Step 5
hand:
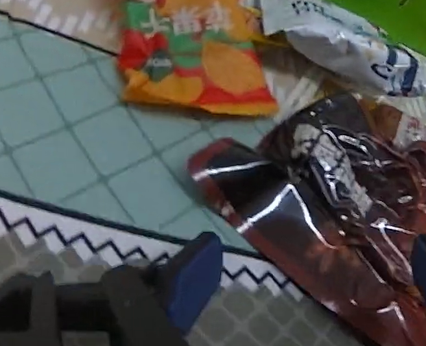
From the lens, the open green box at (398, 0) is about 31 cm away.
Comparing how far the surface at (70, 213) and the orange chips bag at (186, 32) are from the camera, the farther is the orange chips bag at (186, 32).
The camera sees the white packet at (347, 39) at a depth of 23 cm.
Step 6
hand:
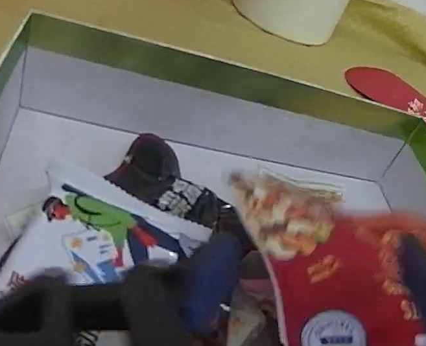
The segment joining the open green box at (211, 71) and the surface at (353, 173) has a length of 14 cm.
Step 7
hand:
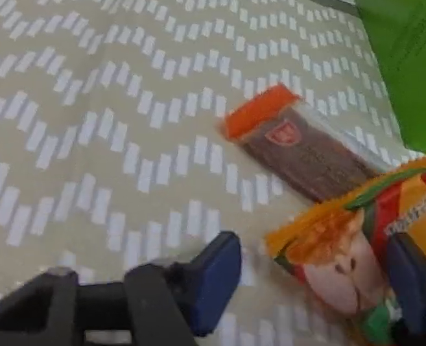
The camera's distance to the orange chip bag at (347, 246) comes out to 15 cm.
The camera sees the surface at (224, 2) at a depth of 29 cm.
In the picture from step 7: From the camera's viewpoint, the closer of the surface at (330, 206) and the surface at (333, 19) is the surface at (330, 206).
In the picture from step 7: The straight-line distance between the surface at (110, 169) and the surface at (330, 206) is 8 cm.
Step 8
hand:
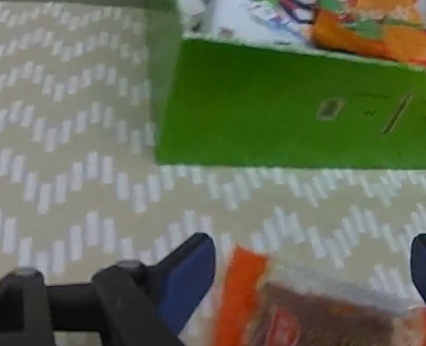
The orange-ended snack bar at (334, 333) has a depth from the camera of 17 cm.
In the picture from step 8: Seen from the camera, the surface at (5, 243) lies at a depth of 17 cm.
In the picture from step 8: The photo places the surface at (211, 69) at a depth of 18 cm.
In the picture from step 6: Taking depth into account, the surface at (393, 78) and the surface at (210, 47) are 23 cm apart.
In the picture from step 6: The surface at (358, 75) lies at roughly 52 cm from the camera.
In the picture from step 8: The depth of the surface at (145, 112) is 24 cm.
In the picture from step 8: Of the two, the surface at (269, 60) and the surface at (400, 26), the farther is the surface at (400, 26).
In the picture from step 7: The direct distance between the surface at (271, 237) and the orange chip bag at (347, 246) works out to 3 cm.
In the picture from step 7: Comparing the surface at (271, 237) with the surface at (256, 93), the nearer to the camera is the surface at (271, 237).
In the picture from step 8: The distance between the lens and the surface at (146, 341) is 8 cm.
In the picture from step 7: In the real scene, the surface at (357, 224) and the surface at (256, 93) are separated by 11 cm, point to point.
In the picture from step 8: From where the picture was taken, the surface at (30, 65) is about 25 cm away.
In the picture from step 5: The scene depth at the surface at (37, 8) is 20 cm.
